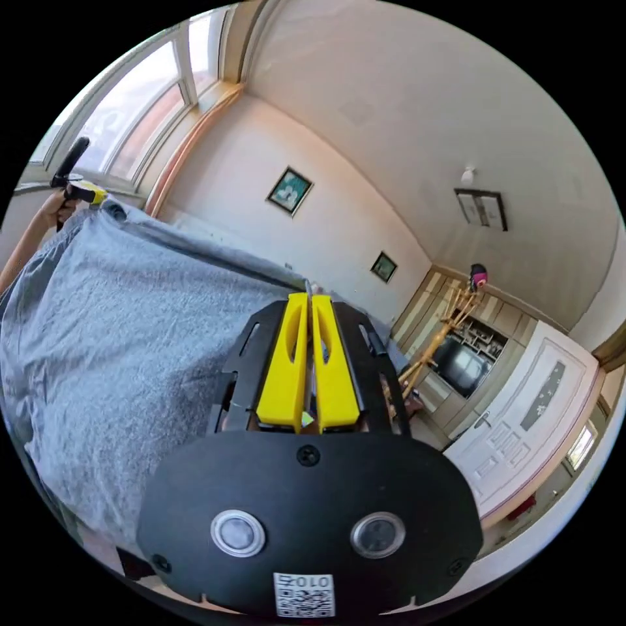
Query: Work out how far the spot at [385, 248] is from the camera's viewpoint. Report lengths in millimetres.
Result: 2917
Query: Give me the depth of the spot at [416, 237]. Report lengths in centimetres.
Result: 302.1
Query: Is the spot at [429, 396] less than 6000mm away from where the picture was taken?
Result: Yes
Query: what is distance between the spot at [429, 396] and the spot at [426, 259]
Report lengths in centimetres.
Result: 283.6
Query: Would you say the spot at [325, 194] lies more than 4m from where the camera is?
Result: No
